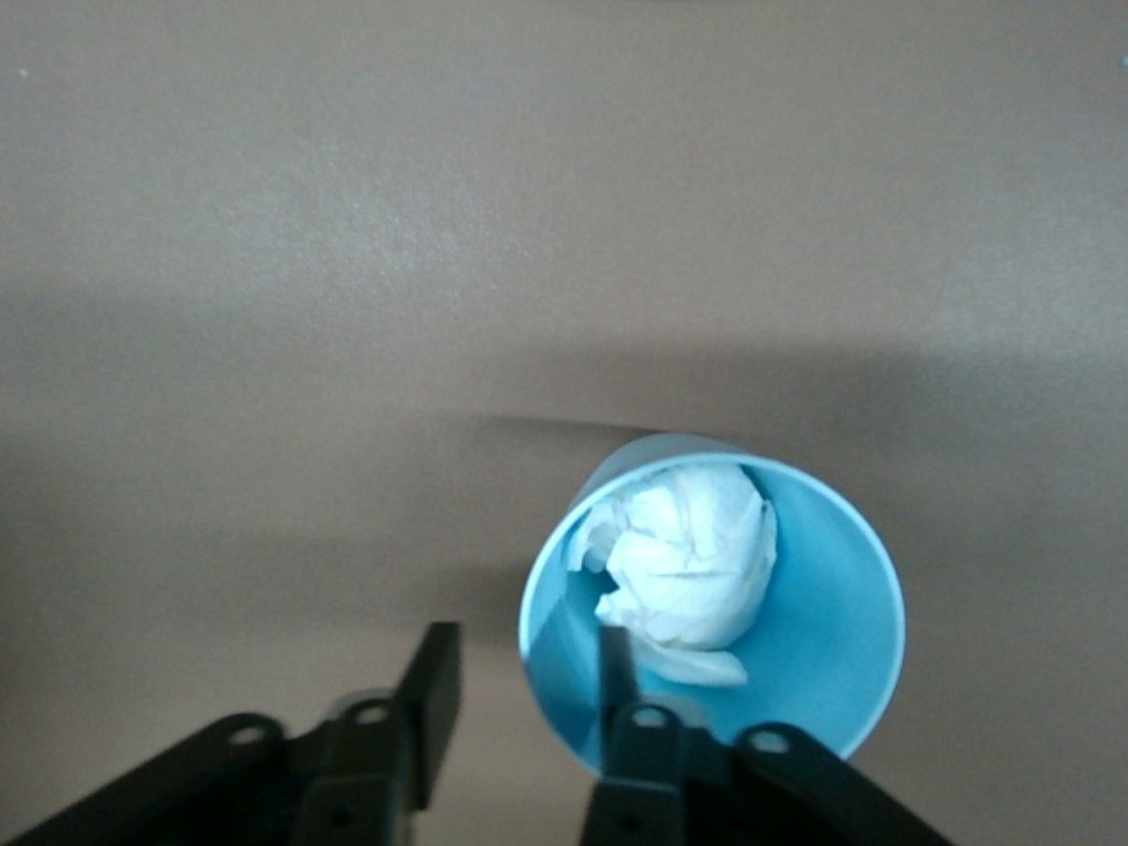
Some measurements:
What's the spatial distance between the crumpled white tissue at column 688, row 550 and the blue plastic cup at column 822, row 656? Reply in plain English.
It's about 4.1cm.
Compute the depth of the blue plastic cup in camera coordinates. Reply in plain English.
Roughly 15.8cm.
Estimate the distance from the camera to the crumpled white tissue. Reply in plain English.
18.1cm or so.
